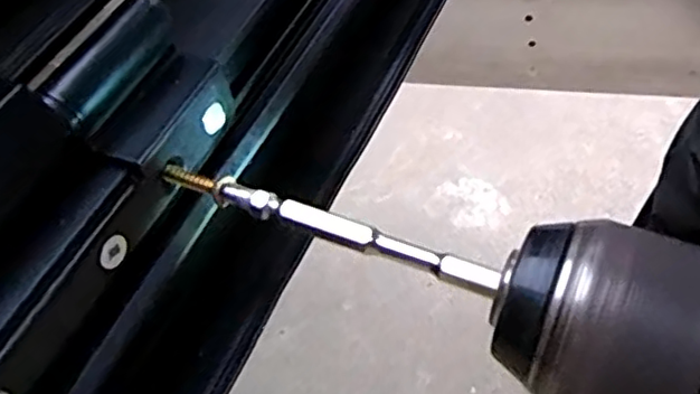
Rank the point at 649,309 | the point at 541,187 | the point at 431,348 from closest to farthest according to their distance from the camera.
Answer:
the point at 649,309 → the point at 431,348 → the point at 541,187

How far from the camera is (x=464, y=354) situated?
40.91 inches

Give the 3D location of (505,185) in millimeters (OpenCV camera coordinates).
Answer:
(270, -20, 1200)

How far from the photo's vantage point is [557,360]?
0.410 ft

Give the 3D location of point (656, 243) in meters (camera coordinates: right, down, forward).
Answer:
(0.059, 0.009, 0.132)

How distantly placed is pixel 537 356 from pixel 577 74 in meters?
0.255

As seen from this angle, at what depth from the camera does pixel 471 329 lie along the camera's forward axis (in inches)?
41.66

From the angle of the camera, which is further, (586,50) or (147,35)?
(586,50)

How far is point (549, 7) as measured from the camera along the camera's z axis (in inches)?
12.79

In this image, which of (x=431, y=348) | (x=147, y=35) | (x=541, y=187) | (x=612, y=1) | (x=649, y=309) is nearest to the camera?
(x=649, y=309)

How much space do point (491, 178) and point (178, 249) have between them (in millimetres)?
1060

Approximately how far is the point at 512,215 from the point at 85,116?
1077mm

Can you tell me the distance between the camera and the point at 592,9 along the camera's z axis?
321 mm

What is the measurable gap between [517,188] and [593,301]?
110.7cm

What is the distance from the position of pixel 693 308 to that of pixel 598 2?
0.764 feet

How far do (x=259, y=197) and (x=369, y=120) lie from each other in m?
0.096

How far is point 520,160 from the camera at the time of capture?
3.991 ft

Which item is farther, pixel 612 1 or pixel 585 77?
pixel 585 77

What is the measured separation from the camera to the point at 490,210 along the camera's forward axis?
1179 millimetres

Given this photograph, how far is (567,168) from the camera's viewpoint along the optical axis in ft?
3.978

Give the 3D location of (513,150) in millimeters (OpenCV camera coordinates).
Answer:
(288, -82, 1217)

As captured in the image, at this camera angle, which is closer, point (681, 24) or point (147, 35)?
point (147, 35)

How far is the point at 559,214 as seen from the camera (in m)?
1.182
